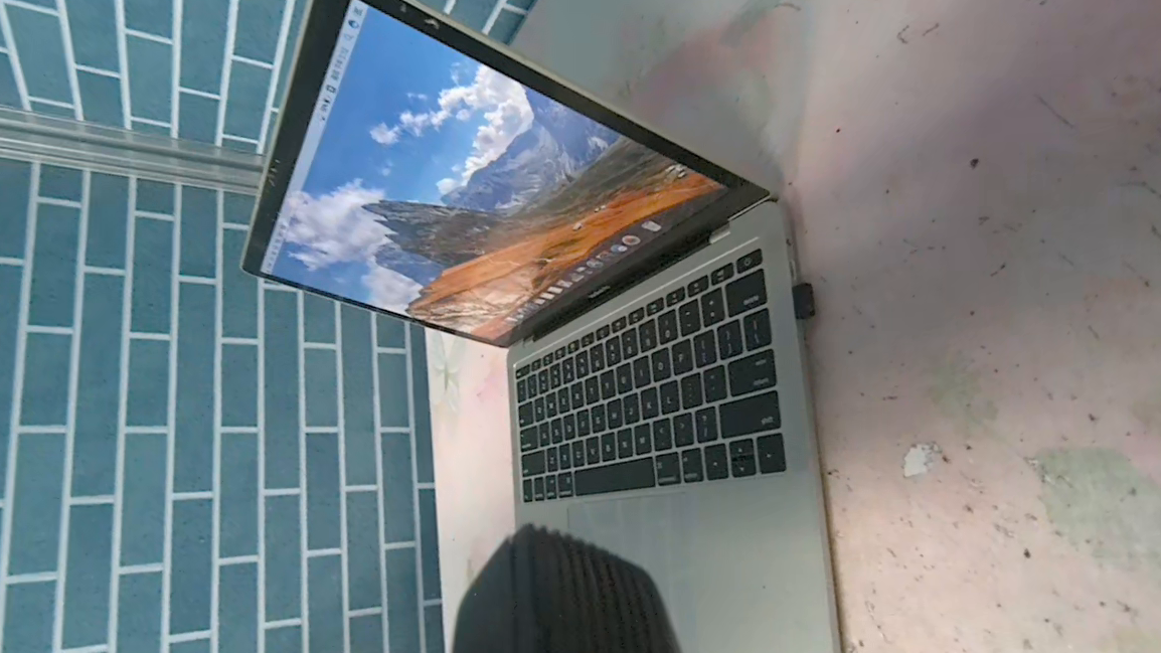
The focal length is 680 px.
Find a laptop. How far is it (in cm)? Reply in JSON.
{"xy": [471, 201], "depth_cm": 34.7}
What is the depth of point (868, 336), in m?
0.288
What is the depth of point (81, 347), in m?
0.656
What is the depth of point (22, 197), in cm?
66.5
